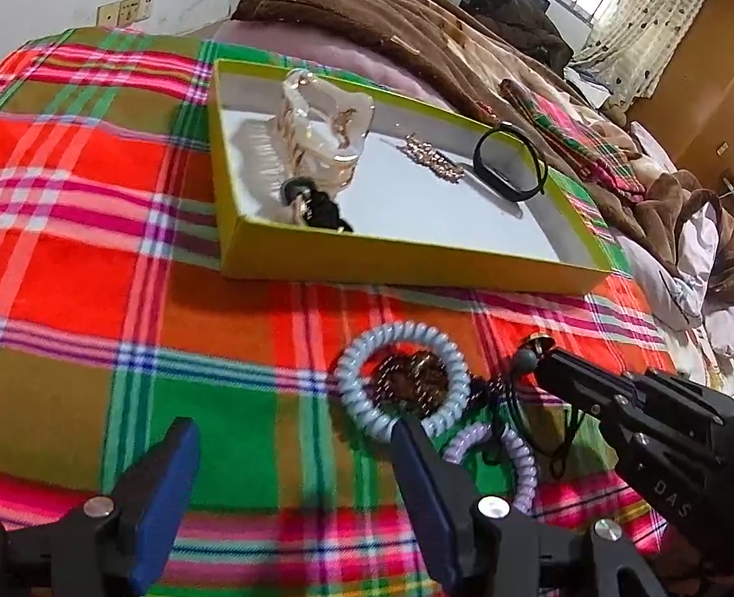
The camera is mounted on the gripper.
Of the two, the point at (533,498) and the point at (137,391), which one is farther back?
Answer: The point at (533,498).
Of the two, the point at (141,55) and the point at (90,291), which one is farther back?
Answer: The point at (141,55).
Of the two, the point at (58,542) and the point at (374,273), which one is farther back?
Answer: The point at (374,273).
what's the real distance the point at (90,291) to the point at (137,391)
(in millimeters)
Answer: About 44 mm.
